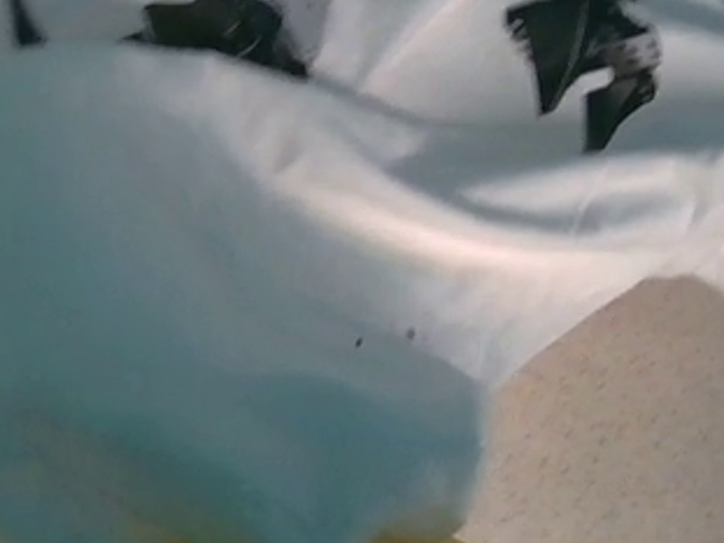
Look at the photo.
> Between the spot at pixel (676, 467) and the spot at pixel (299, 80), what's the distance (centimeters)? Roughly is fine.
33 cm
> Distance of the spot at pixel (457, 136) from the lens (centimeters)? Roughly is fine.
37 cm
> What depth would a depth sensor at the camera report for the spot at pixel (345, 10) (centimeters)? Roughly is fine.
36 cm
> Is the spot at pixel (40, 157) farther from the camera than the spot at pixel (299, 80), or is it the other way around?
the spot at pixel (299, 80)
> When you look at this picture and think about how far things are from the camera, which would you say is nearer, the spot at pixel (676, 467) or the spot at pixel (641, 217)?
the spot at pixel (641, 217)
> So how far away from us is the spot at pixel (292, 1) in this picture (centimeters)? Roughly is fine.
34 cm
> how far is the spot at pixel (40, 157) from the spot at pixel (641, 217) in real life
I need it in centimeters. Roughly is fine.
23 cm
